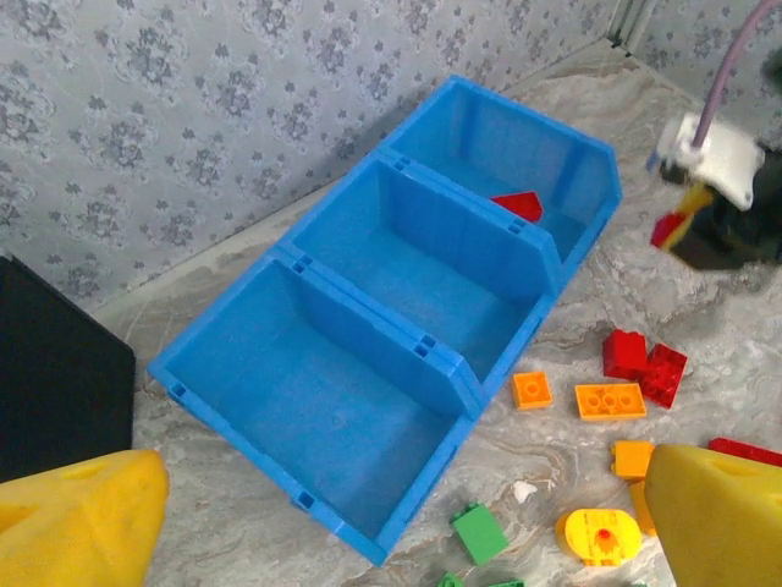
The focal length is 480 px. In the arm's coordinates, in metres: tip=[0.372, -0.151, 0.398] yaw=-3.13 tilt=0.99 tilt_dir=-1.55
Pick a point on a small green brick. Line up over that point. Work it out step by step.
Small green brick: at (477, 526)
Spot straight below the gripper: (409, 560)
Offset right in the picture ≈ 0.057 m
Offset up in the picture ≈ 0.024 m
Picture right, in the arm's axes = (cos(yaw), sin(yaw)) = (cos(-3.13), sin(-3.13)) = (-1.000, -0.012)
Picture up, in the arm's axes = (-sin(yaw), cos(yaw)) = (0.012, -1.000)
Move = offset right × picture right + offset up × picture up = 0.057 × (-1.000, -0.012) + 0.024 × (0.012, -1.000) = (-0.057, -0.025) m
Goal = tip + move = (0.372, -0.151) + (-0.057, -0.025) = (0.315, -0.176) m
Length of the move = √((-0.057)² + (-0.025)²) = 0.062 m
Lined up already (within 0.02 m)? 0.062 ≥ 0.02, so no
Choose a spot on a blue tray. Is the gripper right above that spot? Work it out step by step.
Blue tray: at (351, 360)
Spot straight below the gripper: (409, 560)
Offset right in the picture ≈ -0.061 m
Offset up in the picture ≈ 0.186 m
Picture right, in the arm's axes = (cos(yaw), sin(yaw)) = (cos(-3.13), sin(-3.13)) = (-1.000, -0.012)
Picture up, in the arm's axes = (-sin(yaw), cos(yaw)) = (0.012, -1.000)
Move = offset right × picture right + offset up × picture up = -0.061 × (-1.000, -0.012) + 0.186 × (0.012, -1.000) = (0.063, -0.185) m
Goal = tip + move = (0.372, -0.151) + (0.063, -0.185) = (0.435, -0.336) m
Length of the move = √(0.063² + (-0.185)²) = 0.195 m
Lined up (within 0.02 m)? 0.195 ≥ 0.02, so no
